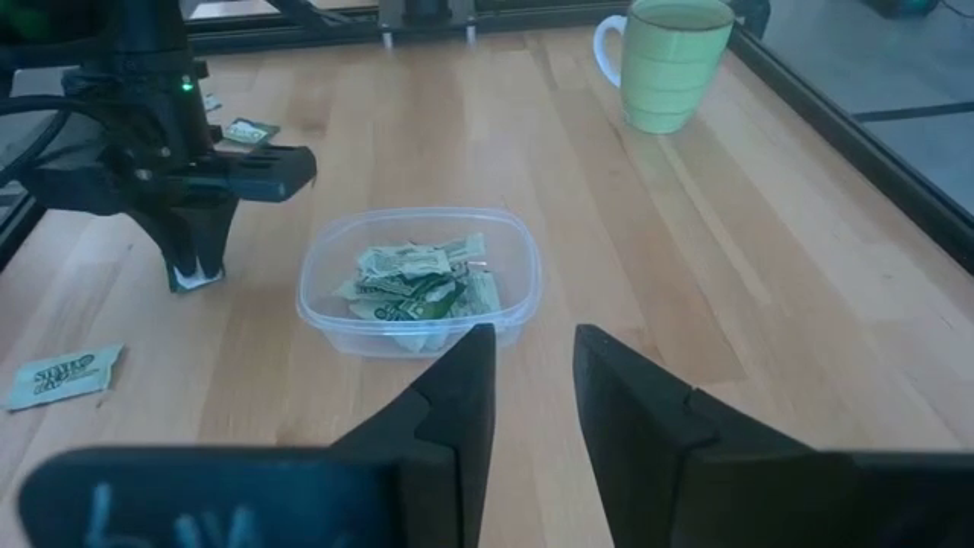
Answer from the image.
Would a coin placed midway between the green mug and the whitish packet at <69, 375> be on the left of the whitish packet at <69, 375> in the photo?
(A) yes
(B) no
(B) no

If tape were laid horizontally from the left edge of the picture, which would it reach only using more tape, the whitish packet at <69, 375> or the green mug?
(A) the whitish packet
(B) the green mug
(B) the green mug

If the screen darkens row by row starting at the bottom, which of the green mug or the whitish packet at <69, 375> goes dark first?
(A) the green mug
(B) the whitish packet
(B) the whitish packet

